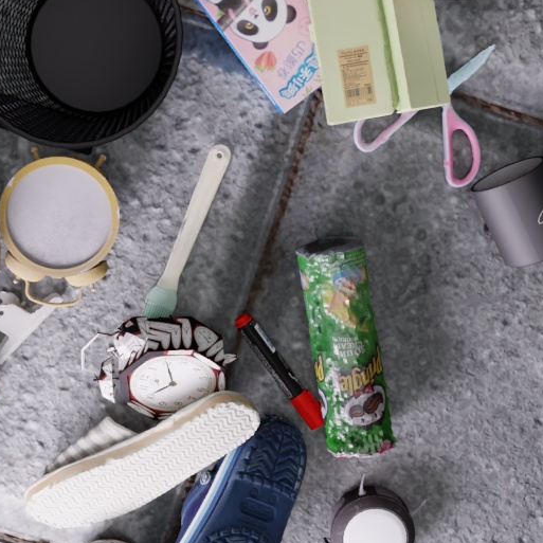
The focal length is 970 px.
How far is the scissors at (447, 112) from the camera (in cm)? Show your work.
Edge pixels: (352, 131), (493, 49)
True span across the line of sight ≈ 16.7 cm
Span in the image = √((493 − 352)² + (131 − 49)²) = 163 px
Depth = focal length × true span ÷ span in the image = 970 × 16.7 ÷ 163 = 99.4 cm
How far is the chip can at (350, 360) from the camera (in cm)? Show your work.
Edge pixels: (328, 237), (362, 456)
True span across the line of sight ≈ 23.0 cm
Span in the image = √((362 − 328)² + (456 − 237)²) = 222 px
Depth = focal length × true span ÷ span in the image = 970 × 23.0 ÷ 222 = 100.5 cm
